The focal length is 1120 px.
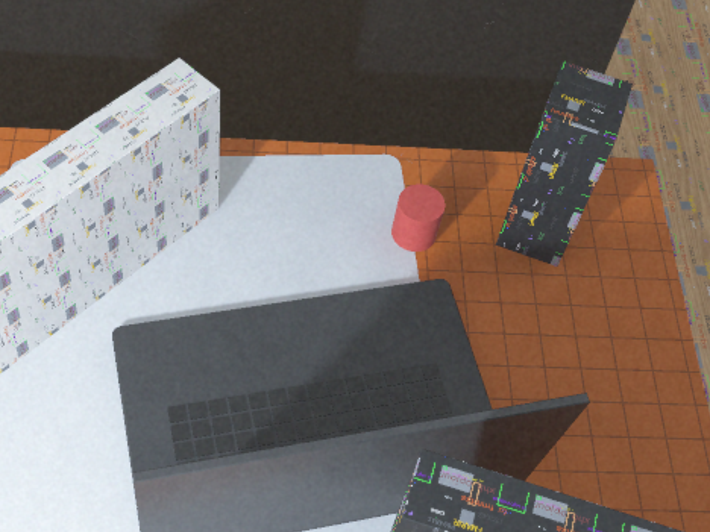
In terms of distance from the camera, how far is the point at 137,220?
106.9 cm

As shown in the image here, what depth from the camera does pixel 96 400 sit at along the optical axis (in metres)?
1.05

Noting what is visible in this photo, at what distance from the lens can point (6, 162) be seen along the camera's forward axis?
1.19m

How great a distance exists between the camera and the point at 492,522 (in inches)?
28.75

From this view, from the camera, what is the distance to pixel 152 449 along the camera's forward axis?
1.01 meters

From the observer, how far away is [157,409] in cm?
103.8

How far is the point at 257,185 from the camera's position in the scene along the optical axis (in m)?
1.21

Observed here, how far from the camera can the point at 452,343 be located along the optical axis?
3.651 ft

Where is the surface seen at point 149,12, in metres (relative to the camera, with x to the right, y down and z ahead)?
(-0.258, -0.318, 1.399)

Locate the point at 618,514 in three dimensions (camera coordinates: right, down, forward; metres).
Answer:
(0.173, 0.164, 0.743)

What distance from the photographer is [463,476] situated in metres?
0.75
